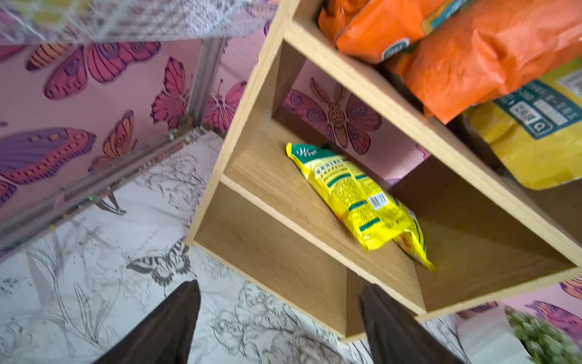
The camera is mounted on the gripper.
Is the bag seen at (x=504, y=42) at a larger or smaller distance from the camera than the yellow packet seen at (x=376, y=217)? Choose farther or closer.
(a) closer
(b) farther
(a)
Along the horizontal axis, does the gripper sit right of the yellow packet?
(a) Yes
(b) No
(b)
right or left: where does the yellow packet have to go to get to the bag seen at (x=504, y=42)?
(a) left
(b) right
(b)
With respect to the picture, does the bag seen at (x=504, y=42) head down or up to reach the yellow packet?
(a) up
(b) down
(b)
